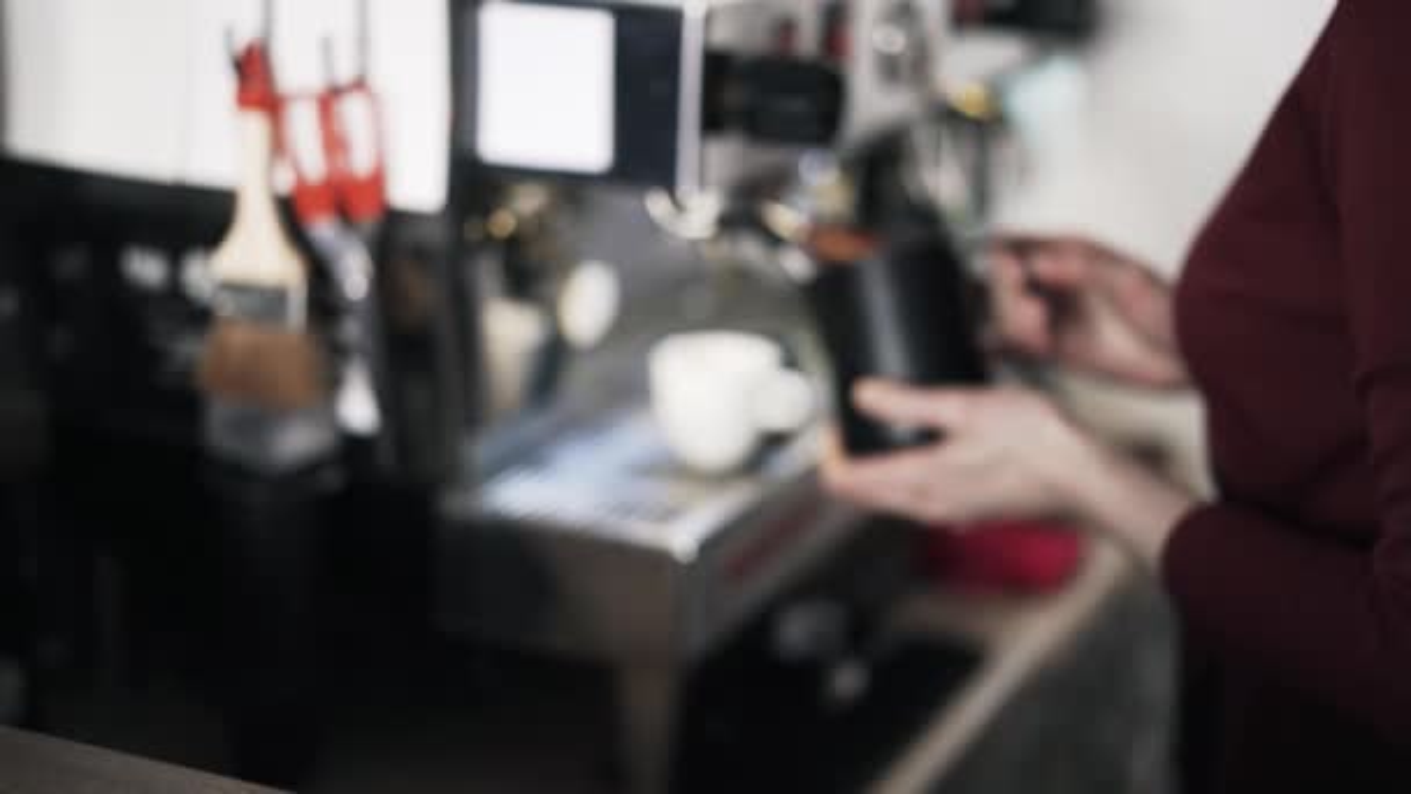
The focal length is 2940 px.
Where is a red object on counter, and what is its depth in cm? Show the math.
Position in the image: (1006, 556)
Edges: (922, 556), (1082, 556)
Size in pixels = 1082 - 922 = 160 px
Real size ~ 12.7 cm
Depth = focal length * real size / size in pixels = 2940 * 12.7 / 160 = 233.4 cm
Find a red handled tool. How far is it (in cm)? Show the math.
Position in the image: (344, 226)
Edges: (326, 45), (363, 435)
Size in pixels = sqrt((363 - 326)**2 + (435 - 45)**2) = 392 px
Real size ~ 20.9 cm
Depth = focal length * real size / size in pixels = 2940 * 20.9 / 392 = 156.7 cm
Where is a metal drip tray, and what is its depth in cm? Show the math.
Position in the image: (623, 539)
Edges: (442, 549), (855, 521)
Size in pixels = sqrt((855 - 442)**2 + (549 - 521)**2) = 414 px
Real size ~ 25.2 cm
Depth = focal length * real size / size in pixels = 2940 * 25.2 / 414 = 179.0 cm
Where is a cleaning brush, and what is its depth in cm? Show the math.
Position in the image: (258, 275)
Edges: (254, 42), (268, 409)
Size in pixels = sqrt((268 - 254)**2 + (409 - 42)**2) = 367 px
Real size ~ 20.0 cm
Depth = focal length * real size / size in pixels = 2940 * 20.0 / 367 = 160.2 cm
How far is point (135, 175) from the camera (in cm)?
161.2
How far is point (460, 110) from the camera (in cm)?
162.7
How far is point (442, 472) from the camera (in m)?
1.749
